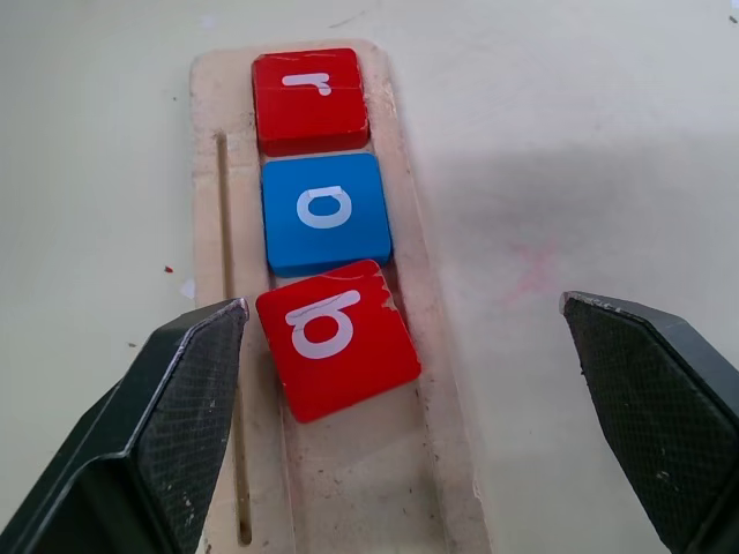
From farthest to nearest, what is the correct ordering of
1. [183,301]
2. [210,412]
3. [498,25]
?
[498,25]
[183,301]
[210,412]

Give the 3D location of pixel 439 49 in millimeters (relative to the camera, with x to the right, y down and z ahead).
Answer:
(24, -72, 141)

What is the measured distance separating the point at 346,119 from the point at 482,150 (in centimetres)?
3.9

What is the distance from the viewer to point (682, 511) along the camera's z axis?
65mm

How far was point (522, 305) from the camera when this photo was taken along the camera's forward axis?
0.111 m

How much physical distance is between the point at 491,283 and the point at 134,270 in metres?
0.090

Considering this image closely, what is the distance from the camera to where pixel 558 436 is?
98 mm

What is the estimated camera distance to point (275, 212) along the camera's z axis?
113 mm

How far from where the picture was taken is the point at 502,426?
10.0cm

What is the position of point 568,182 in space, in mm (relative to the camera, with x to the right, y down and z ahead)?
(57, -26, 126)

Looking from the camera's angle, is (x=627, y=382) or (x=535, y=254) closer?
(x=627, y=382)

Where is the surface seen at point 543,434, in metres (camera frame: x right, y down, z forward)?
(0.039, 0.034, 0.099)

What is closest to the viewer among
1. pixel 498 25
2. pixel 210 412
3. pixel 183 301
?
pixel 210 412

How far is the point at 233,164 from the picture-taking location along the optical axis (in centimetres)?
12.2

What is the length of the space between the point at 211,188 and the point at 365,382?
6.6 centimetres

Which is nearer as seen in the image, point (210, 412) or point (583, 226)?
point (210, 412)

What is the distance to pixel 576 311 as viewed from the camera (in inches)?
3.64

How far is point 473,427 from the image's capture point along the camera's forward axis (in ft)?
0.329

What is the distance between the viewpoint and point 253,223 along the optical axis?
0.380 ft

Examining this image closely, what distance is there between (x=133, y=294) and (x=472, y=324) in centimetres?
8.4

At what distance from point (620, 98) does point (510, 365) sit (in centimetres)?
9.3

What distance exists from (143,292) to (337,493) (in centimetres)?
6.7
